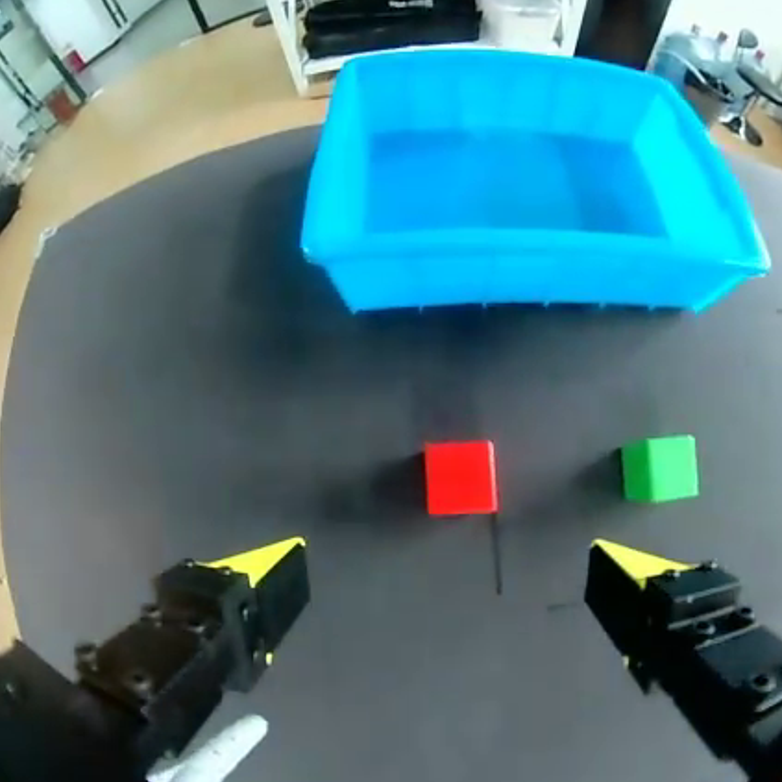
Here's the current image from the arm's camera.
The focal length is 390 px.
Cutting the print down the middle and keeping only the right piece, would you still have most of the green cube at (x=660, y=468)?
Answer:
yes
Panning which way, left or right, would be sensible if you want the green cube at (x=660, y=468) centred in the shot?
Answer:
right
